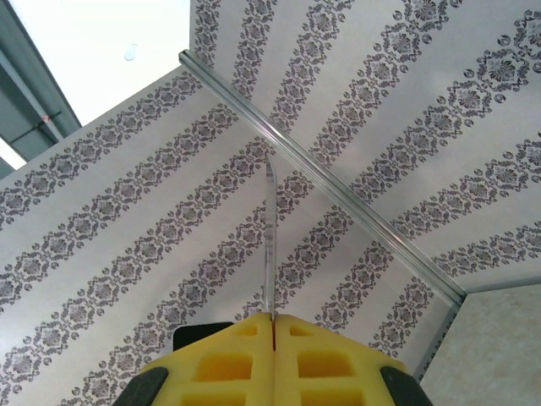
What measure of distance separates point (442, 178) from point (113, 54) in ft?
8.010

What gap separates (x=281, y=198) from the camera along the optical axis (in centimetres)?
83.2

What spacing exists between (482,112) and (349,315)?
49.6 cm

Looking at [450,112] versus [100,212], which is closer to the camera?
[450,112]

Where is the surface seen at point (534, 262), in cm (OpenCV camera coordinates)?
(49.5, 10.5, 61.6)

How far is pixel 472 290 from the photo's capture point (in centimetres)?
78.7

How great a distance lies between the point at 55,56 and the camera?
247.4 centimetres

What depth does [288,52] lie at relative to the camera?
68.1 cm

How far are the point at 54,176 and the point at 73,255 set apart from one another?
0.191 meters

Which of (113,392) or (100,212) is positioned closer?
(113,392)

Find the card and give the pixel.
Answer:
[270,245]

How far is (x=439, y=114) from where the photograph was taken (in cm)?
55.1

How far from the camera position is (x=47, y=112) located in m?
3.029

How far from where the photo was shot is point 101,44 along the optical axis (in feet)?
7.402

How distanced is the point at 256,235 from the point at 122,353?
1.203 feet

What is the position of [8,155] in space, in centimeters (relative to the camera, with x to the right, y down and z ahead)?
(-223.2, -43.7, 279.3)

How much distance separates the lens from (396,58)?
53.5 cm

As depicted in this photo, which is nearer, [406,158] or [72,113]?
[406,158]
